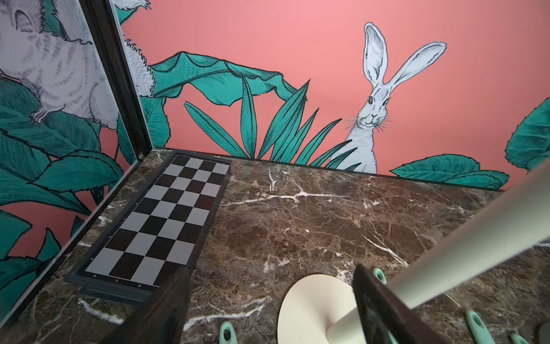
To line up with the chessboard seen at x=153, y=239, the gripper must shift left.
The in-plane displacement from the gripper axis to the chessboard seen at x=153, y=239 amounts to 6 inches left and 4 inches down.
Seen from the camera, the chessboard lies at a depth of 10 inches.
